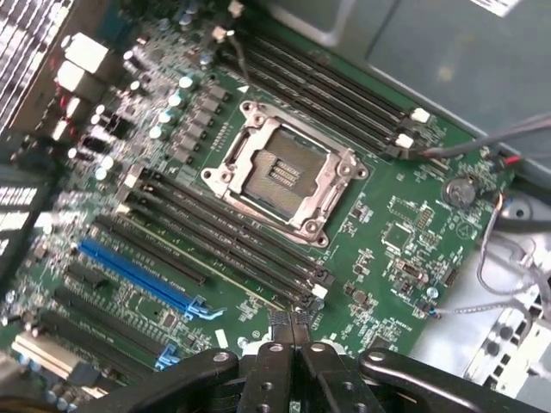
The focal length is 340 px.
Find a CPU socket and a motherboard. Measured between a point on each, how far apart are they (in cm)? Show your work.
CPU socket: at (284, 174), depth: about 24.2 cm
Motherboard: at (234, 191), depth: about 23.9 cm
Gap across the image: about 3.7 cm
Depth gap = 24.2 - 23.9 = 0.3 cm
Total distance = sqrt(gap across the image^2 + depth gap^2) = sqrt(3.7^2 + 0.3^2) = 3.7 cm
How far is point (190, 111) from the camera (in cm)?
24.3
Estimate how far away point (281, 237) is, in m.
0.243
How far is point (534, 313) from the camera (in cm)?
24.7
